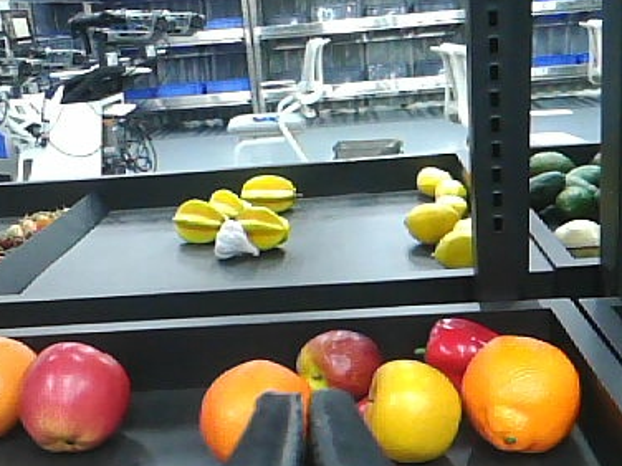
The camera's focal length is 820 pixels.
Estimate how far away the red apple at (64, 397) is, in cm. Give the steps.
Actual size ≈ 9.4 cm
Opposite edges: (20, 397), (129, 397)
Size in the image = 129 − 20 = 109 px
Depth = focal length × actual size ÷ size in the image = 820 × 9.4 ÷ 109 = 70.7 cm
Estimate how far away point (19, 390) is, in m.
0.762
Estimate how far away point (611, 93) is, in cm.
77.1
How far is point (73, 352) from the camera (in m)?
0.735
